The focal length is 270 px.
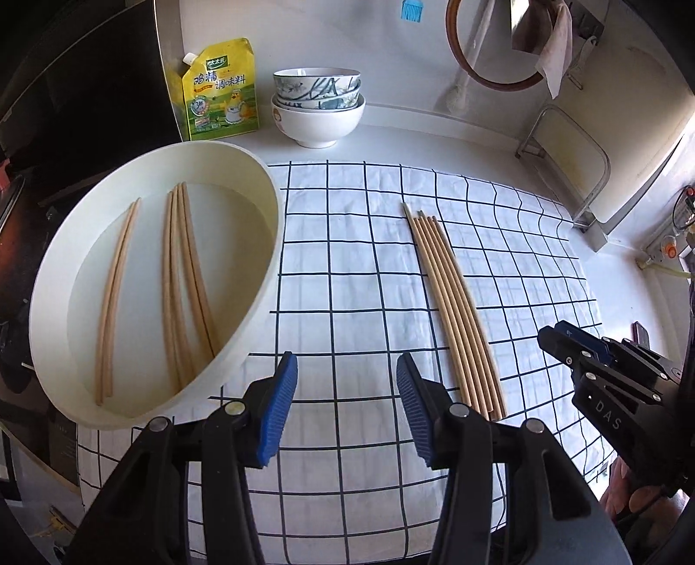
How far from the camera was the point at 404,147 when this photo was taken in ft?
1.27

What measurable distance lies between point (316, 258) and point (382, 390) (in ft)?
0.45

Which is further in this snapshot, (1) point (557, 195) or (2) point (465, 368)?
(1) point (557, 195)

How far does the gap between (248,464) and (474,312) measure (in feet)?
0.80

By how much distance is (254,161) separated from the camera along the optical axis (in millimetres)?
209

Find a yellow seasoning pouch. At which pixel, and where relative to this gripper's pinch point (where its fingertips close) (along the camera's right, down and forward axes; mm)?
(220, 91), offset (-205, -357, 172)

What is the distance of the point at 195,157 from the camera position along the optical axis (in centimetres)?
23.5

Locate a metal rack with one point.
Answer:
(565, 165)

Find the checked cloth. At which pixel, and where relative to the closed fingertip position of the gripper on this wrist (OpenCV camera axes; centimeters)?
(348, 261), offset (0.1, -6.4, 13.2)

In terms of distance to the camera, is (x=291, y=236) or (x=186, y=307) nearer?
(x=186, y=307)

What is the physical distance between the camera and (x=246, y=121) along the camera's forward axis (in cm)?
35.4

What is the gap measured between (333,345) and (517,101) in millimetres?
561

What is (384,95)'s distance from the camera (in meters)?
0.37

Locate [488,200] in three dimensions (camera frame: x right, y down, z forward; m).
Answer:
(0.200, -0.129, 0.322)

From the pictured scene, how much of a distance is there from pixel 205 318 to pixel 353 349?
0.410 ft

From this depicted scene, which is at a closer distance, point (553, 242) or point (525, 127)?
point (553, 242)

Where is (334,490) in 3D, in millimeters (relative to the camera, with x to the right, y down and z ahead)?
(-10, 153, 163)

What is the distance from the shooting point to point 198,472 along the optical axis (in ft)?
0.50

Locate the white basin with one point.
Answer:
[261,278]

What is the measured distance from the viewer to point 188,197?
9.92 inches

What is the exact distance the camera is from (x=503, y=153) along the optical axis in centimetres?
44.7
